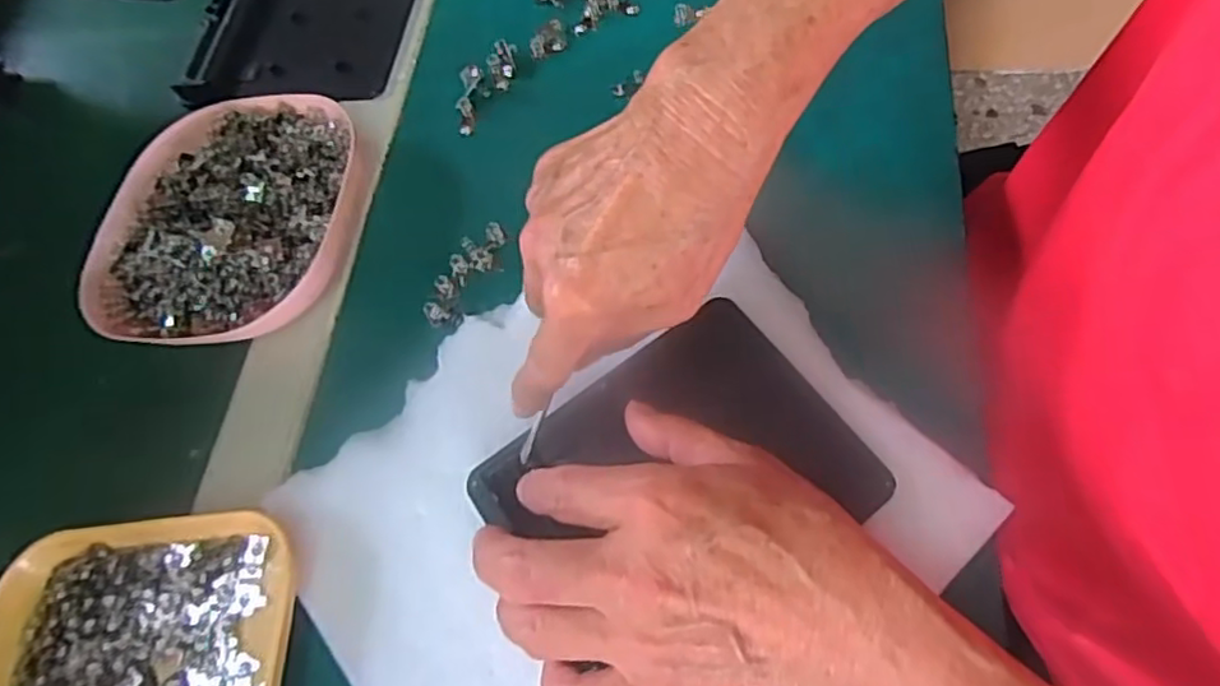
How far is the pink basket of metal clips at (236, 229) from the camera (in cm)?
38.8
